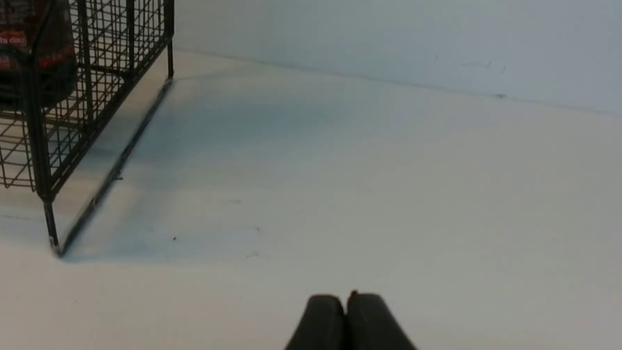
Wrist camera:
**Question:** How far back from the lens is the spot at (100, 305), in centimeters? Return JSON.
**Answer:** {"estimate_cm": 33.6}

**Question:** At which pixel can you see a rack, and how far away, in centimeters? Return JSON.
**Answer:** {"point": [36, 123], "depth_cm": 30.9}

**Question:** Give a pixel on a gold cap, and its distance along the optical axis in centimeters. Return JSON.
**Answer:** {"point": null, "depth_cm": null}

